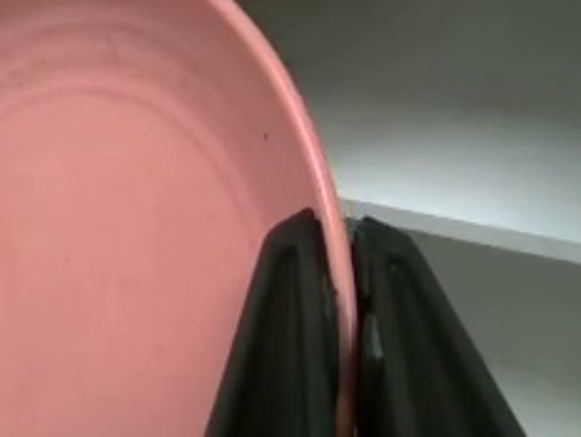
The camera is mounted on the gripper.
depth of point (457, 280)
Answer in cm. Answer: 70.5
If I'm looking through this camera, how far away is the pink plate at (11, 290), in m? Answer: 0.167
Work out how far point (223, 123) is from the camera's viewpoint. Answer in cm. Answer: 14.0
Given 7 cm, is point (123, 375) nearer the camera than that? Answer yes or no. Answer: no
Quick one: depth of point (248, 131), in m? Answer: 0.136
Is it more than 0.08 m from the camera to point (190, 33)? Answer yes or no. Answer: yes
